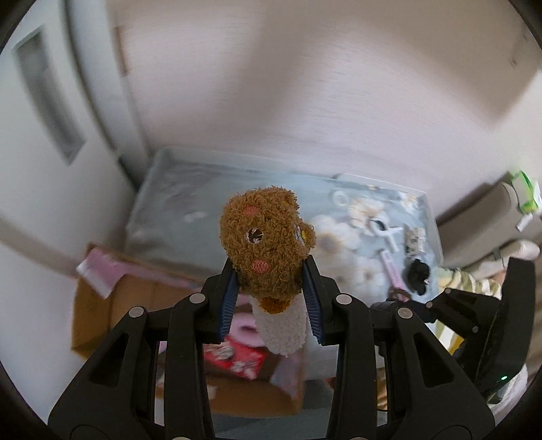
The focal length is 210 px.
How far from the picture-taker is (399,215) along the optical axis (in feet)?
1.382

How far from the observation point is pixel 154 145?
0.380m

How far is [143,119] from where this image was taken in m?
0.321

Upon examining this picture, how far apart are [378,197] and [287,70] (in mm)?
337

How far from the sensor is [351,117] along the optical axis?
30.7 centimetres

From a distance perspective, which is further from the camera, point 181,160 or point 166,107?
point 181,160

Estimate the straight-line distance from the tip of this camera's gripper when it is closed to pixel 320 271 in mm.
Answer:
231

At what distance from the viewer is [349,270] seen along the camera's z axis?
34.5 cm

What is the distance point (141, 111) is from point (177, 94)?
0.093 m

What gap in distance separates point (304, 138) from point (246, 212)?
303 mm

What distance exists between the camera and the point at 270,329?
12.8 centimetres

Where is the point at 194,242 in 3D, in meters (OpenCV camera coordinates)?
(-0.127, 0.035, 0.335)

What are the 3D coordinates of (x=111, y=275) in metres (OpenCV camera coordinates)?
(-0.277, 0.094, 0.277)

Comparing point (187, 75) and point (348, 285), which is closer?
point (187, 75)

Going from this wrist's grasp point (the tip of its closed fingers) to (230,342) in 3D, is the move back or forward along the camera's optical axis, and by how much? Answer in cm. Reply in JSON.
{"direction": "forward", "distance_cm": 12.8}

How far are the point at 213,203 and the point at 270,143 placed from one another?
15.6cm

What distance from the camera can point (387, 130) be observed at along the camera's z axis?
313 mm

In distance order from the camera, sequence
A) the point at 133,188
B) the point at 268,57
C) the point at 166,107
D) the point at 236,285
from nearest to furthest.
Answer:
the point at 236,285, the point at 268,57, the point at 166,107, the point at 133,188

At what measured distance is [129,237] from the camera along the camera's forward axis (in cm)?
31.6

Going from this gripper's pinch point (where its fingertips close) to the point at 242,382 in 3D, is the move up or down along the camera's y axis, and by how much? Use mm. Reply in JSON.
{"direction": "down", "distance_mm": 201}

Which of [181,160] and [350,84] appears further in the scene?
[181,160]

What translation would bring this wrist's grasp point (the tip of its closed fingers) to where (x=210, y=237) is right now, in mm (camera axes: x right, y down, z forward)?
(-100, -7, 213)

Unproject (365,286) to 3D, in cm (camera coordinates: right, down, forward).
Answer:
(17.2, 11.7, 33.3)

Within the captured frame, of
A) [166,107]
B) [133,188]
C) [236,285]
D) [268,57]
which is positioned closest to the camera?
[236,285]

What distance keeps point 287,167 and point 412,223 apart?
1.071 ft

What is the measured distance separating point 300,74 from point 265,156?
0.185 metres

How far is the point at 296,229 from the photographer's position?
0.110m
